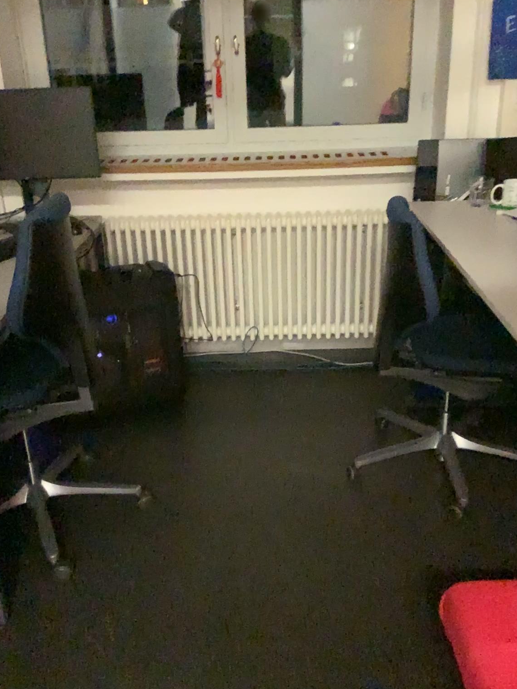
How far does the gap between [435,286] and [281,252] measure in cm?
100

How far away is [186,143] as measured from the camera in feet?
10.6

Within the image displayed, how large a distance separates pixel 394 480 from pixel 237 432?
0.67 meters

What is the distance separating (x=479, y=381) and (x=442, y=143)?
1058mm

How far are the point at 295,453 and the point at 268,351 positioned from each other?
842mm

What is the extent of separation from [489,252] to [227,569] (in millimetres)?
1212

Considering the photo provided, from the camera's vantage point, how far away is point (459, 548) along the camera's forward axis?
7.17ft

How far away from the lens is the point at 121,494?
2.44 metres

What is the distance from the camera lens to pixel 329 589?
80.4 inches

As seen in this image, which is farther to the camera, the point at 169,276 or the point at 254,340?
the point at 254,340

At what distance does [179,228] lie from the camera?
3.33 metres

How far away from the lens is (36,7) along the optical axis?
3269 mm

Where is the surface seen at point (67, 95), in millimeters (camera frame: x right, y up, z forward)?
(-727, 946, 2778)

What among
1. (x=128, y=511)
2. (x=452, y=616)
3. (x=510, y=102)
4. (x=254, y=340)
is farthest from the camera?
(x=254, y=340)

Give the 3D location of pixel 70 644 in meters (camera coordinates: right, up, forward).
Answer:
(-0.49, -0.78, 1.87)

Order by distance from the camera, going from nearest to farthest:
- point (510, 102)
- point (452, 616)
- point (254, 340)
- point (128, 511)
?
1. point (452, 616)
2. point (128, 511)
3. point (510, 102)
4. point (254, 340)

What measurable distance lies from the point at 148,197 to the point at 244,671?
86.6 inches

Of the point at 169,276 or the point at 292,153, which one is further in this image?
the point at 292,153

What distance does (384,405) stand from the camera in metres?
3.07

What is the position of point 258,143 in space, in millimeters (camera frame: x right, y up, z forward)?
(-2, 889, 3230)

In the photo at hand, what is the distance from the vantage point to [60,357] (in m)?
2.18

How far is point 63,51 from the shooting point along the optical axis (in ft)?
11.3
